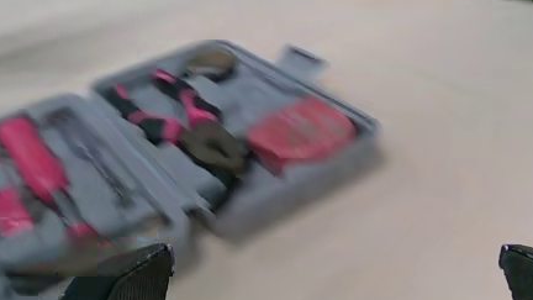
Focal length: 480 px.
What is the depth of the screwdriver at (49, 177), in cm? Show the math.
Real size ≈ 2.4 cm
Edges: (31, 190), (64, 168)
Size in pixels = √((64 - 31)² + (190 - 168)²) = 40 px
Distance from the camera = focal length × real size / size in pixels = 480 × 2.4 / 40 = 28.8 cm
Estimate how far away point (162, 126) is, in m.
0.303
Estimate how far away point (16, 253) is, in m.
0.233
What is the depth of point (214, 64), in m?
0.374
